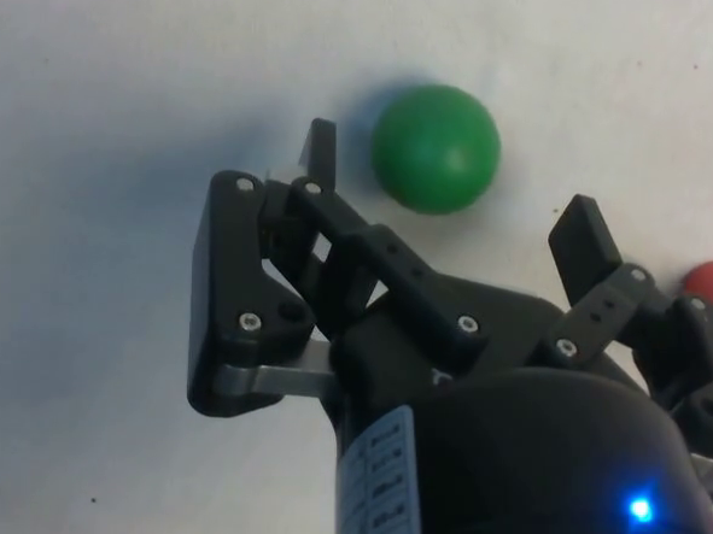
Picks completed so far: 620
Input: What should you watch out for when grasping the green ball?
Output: It could roll away, so close gently around its middle.
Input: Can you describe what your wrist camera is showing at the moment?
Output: My black gripper, with a blue light glowing on its body, is over a plain whitish surface. Close to its fingers there is a smooth, round object, and part of another rounded one shows at the right edge of the view.
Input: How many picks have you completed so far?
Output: 620 picks
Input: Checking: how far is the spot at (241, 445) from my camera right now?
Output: 38.6 cm.
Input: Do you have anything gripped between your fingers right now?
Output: No, my fingers are open with nothing between them.
